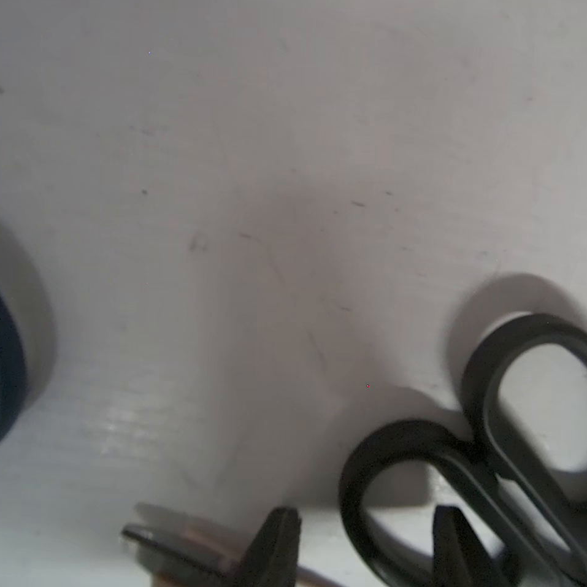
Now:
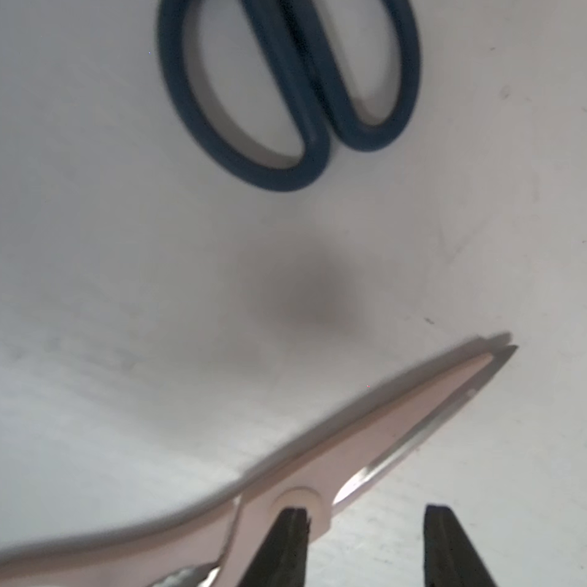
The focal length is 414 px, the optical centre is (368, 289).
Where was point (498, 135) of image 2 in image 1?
[213, 311]
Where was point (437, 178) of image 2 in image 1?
[139, 412]
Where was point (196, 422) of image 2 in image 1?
out of view
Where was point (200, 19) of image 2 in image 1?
out of view
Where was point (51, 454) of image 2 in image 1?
out of view
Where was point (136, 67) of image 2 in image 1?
out of view
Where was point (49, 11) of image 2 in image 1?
out of view
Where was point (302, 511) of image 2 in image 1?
on the gripper
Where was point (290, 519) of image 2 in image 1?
on the gripper
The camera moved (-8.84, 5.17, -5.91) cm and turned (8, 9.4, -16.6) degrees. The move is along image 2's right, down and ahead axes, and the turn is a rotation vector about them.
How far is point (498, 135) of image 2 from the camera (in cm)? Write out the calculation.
Same point in image 1: (213, 311)
Lens distortion: small, but non-square pixels can throw off triangulation
Depth by eye ~ 13.6 cm
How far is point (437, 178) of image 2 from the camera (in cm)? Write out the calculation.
Same point in image 1: (139, 412)
Lens distortion: small, but non-square pixels can throw off triangulation
Depth by eye ~ 13.2 cm
